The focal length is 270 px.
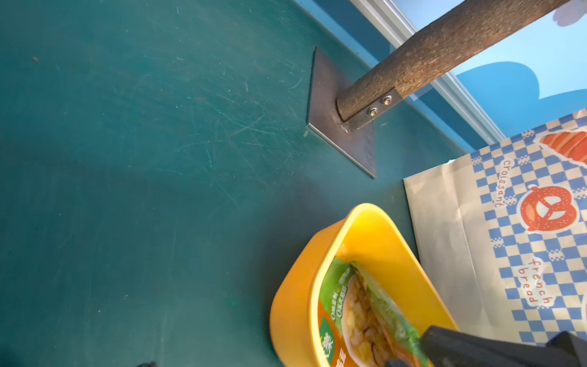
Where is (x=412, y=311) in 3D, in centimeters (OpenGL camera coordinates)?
(12.7, -13.0, -29.4)

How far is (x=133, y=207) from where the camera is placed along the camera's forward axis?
6.90 inches

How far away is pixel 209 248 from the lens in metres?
0.201

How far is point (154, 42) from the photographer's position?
22.8 cm

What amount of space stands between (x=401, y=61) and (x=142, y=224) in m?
0.304

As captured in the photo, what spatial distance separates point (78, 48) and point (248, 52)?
0.158m

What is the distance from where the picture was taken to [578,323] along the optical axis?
29.5cm

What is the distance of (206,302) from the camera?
18.7cm

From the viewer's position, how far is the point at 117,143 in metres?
0.181

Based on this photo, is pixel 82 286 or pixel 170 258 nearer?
pixel 82 286

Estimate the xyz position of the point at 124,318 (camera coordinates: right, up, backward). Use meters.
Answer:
(-0.101, -0.076, -0.151)

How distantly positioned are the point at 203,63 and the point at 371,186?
0.255 meters

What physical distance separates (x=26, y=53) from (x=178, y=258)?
0.152m

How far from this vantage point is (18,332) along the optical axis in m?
0.121

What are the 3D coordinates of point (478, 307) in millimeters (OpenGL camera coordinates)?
(234, -148, -354)

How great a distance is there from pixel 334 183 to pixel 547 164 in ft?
0.810

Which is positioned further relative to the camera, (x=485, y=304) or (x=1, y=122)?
(x=485, y=304)

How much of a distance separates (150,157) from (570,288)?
16.89 inches

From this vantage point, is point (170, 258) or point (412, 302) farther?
point (412, 302)

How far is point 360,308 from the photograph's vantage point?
264mm

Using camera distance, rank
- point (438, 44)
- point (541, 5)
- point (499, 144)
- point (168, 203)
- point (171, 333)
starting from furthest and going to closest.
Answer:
point (499, 144) → point (438, 44) → point (541, 5) → point (168, 203) → point (171, 333)

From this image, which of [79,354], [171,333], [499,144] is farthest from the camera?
[499,144]

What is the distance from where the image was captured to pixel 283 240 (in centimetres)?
25.2
